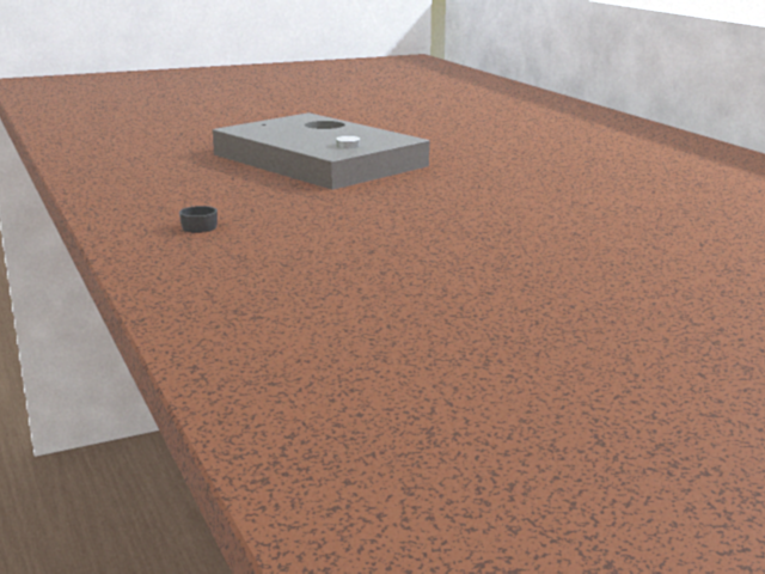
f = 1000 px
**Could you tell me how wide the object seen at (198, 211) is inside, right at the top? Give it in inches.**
1.1 inches.

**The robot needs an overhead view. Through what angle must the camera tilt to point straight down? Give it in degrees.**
69°.

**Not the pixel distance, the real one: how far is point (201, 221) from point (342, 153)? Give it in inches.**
7.7 inches.

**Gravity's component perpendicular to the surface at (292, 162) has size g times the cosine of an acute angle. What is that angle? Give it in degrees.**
90°.

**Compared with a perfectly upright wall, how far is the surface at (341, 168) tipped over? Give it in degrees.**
0°.

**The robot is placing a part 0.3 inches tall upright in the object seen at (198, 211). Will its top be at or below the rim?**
Yes.

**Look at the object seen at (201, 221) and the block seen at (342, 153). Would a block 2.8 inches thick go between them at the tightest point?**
Yes.

